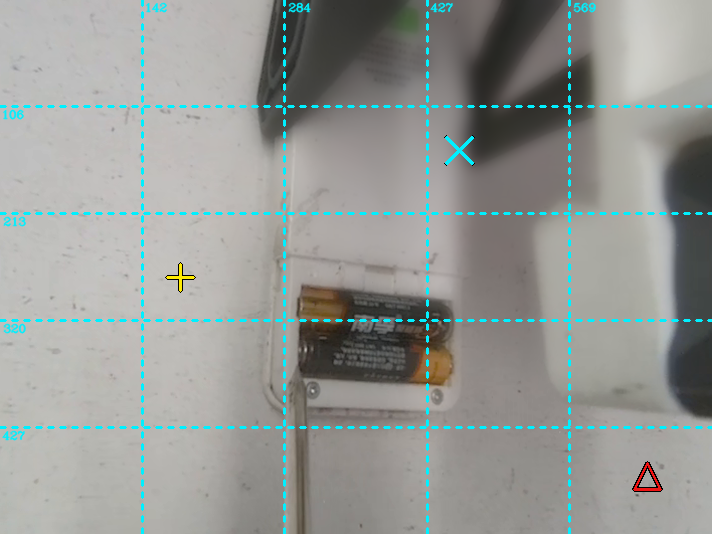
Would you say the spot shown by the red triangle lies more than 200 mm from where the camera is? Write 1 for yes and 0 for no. 1
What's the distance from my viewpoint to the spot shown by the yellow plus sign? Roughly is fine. 168 mm
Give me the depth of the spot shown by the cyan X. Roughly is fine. 185 mm
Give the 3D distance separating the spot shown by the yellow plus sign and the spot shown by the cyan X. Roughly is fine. 80 mm
